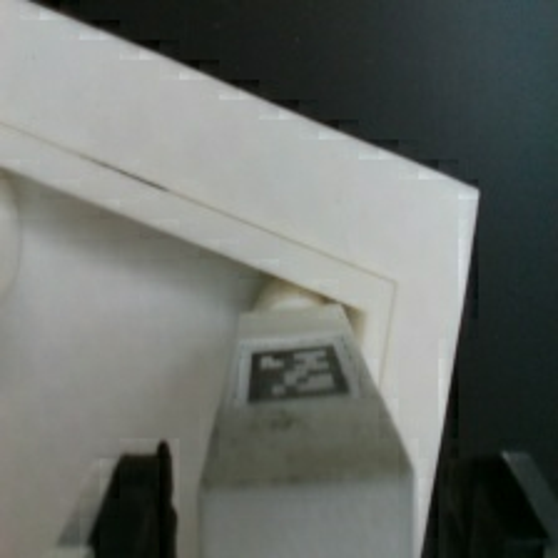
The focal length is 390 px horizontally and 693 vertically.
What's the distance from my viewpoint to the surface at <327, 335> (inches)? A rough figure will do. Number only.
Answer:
4
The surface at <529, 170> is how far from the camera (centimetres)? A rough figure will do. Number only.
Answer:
14
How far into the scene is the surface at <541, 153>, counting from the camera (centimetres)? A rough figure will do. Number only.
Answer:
14
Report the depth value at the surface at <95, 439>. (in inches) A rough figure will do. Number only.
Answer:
6
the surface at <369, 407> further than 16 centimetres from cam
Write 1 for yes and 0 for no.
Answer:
0
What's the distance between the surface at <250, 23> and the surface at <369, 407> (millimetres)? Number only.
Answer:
98
